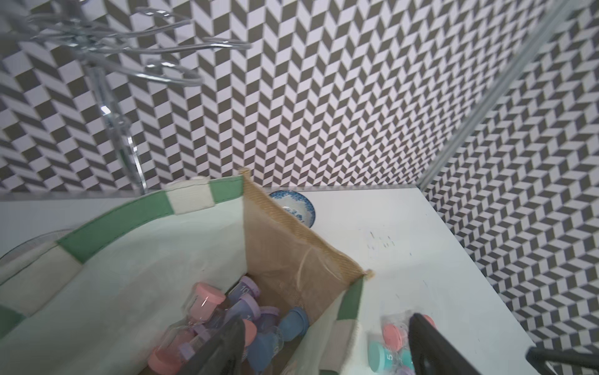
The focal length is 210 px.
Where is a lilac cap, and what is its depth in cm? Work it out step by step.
Location: (246, 280)
Edge pixels: (242, 276), (259, 294)
Apparent size = √((259 − 242)² + (294 − 276)²) = 25 px
True size ≈ 4.2 cm
Distance from the camera = focal length × true size / apparent size = 210 × 4.2 / 25 = 35.3 cm
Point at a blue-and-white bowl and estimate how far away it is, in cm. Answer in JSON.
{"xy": [292, 201], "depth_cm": 54.1}
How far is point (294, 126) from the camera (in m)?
0.498
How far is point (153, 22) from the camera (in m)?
0.311
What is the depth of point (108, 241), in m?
0.182
